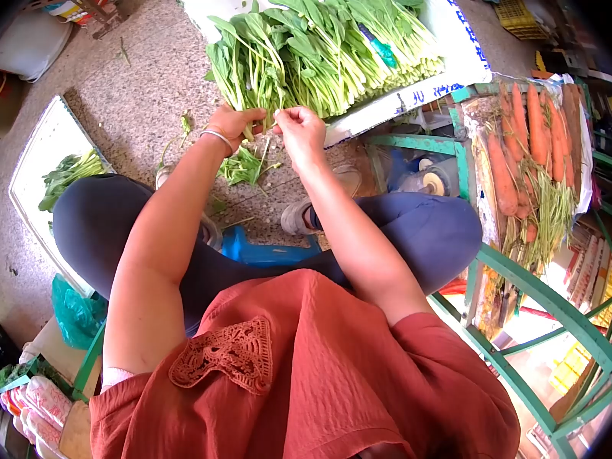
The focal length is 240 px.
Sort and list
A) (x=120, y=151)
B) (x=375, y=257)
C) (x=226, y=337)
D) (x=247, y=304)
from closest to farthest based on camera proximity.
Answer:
(x=226, y=337)
(x=247, y=304)
(x=375, y=257)
(x=120, y=151)

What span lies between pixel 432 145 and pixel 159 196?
446 millimetres

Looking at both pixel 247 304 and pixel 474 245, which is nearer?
pixel 247 304

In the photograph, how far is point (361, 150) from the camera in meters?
0.672

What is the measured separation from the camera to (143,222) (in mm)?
205

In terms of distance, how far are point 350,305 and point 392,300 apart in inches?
2.62

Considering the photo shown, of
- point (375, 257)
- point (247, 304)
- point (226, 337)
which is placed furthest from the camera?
point (375, 257)

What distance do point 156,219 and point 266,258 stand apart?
315 millimetres

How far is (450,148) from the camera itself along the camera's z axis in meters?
0.338

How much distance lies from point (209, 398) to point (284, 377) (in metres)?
0.063

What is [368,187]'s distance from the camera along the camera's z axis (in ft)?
2.354

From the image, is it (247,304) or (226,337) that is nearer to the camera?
(226,337)

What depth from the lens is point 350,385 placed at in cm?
12.9

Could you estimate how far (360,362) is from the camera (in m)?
0.178

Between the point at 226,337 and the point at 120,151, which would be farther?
the point at 120,151

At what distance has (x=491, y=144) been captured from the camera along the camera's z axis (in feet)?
0.944

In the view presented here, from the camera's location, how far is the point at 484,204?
0.348 metres

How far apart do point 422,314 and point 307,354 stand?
13.6cm

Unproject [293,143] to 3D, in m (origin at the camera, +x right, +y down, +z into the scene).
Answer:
(-0.017, -0.123, 0.324)

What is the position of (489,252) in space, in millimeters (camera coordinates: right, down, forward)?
(339, 37, 334)

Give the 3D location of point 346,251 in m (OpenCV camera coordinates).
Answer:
(0.055, 0.029, 0.319)

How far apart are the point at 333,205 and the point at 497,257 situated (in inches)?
12.32

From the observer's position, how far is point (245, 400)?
0.415 ft
